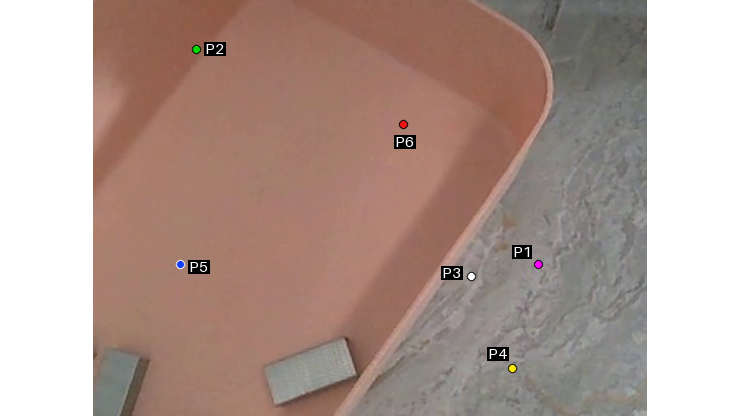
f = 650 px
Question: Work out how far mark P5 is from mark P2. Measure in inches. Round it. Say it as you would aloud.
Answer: Three inches.

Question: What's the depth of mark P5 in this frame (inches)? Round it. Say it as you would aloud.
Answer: Eight inches.

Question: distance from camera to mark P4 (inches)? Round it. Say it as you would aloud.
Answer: Seven inches.

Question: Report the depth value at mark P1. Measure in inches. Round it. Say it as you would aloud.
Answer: Seven inches.

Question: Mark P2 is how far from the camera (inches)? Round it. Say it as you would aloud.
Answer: Nine inches.

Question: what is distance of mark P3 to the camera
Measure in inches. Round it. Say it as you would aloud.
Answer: Eight inches.

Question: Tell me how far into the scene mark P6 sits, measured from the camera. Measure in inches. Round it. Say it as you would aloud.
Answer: Eight inches.

